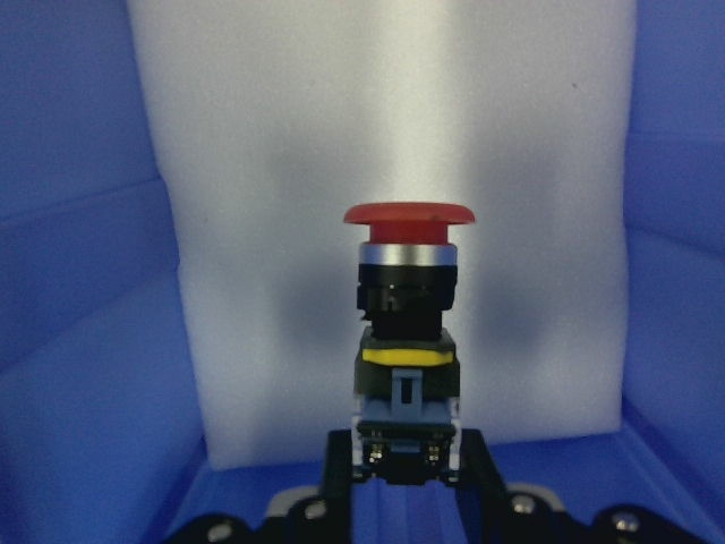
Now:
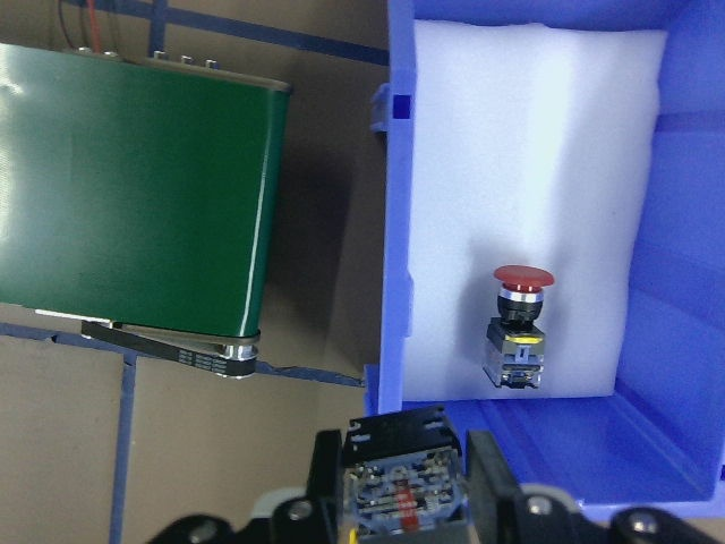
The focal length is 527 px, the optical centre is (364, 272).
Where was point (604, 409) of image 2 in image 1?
[606, 460]
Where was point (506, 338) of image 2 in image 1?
[365, 355]
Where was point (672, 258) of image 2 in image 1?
[697, 151]
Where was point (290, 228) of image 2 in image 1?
hidden
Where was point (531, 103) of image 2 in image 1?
out of view
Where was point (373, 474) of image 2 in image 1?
moved
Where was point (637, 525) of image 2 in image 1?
on the gripper
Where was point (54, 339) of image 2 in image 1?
out of view
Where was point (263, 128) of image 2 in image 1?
out of view
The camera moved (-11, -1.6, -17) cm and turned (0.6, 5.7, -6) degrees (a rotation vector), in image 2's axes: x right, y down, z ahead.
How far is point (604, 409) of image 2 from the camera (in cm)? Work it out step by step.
Match in image 1: (606, 460)
Lens distortion: small
Without the rotation = (606, 460) rotated by (-0.6, -5.7, 6) degrees = (526, 480)
Shift in x = 526 - 604 = -78 px
Pixels from centre = 526 - 364 = 162 px
Depth = (focal length × move right - pixels from centre × move ahead) / shift = (527 × (-11) - 162 × (-17)) / (-78) = (-5797 - (-2754)) / (-78) = -3043 / (-78) = 39.0 cm
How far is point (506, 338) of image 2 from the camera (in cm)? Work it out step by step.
Match in image 1: (365, 355)
Lens distortion: small
Without the rotation = (365, 355) rotated by (-0.6, -5.7, 6) degrees = (303, 358)
Shift in x = 303 - 506 = -203 px
Pixels from centre = 303 - 364 = -61 px
Depth = (focal length × move right - pixels from centre × move ahead) / shift = (527 × (-11) - (-61) × (-17)) / (-203) = (-5797 - 1037) / (-203) = -6834 / (-203) = 33.7 cm
